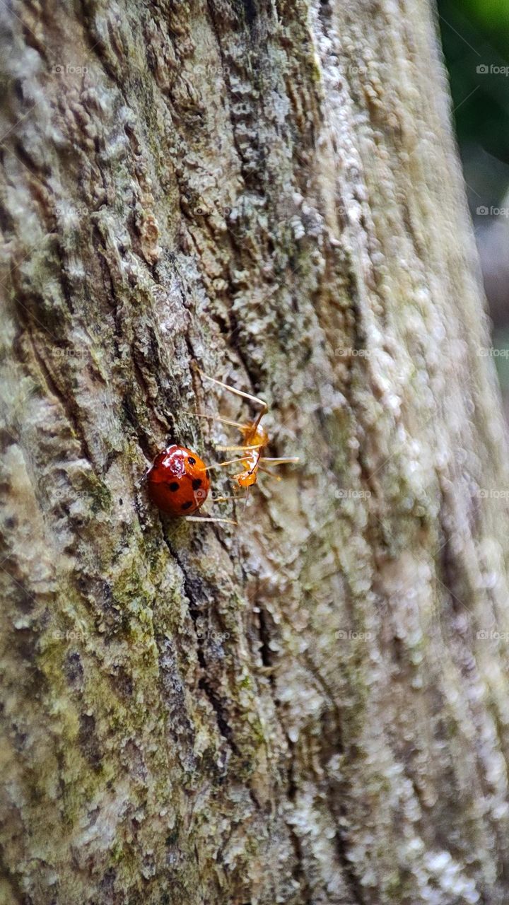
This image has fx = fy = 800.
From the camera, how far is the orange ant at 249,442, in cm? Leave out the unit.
7

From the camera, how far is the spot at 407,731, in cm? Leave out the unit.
7

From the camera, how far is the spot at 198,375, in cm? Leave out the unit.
6

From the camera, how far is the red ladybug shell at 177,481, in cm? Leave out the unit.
6

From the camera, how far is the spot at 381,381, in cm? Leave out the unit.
7

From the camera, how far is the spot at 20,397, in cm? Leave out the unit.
5

